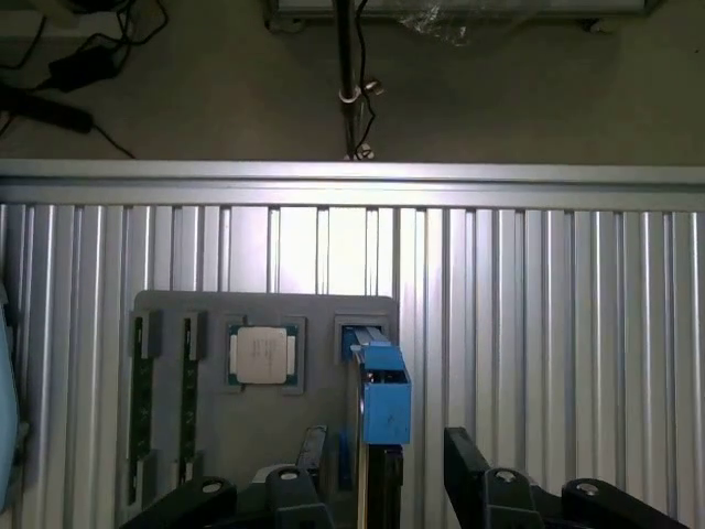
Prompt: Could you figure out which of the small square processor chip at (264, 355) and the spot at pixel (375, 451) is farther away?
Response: The more distant is the small square processor chip at (264, 355).

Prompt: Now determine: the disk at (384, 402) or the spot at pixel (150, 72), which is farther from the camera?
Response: The spot at pixel (150, 72) is the farther one.

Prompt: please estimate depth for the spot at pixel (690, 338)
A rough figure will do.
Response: It's roughly 35 centimeters from the lens.

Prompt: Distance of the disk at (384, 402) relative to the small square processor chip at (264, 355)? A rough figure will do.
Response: Best guess: 16 centimeters.

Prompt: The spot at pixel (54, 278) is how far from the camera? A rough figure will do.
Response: Roughly 35 centimeters from the viewpoint.

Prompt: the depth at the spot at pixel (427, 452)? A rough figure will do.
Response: Somewhere near 34 centimeters.

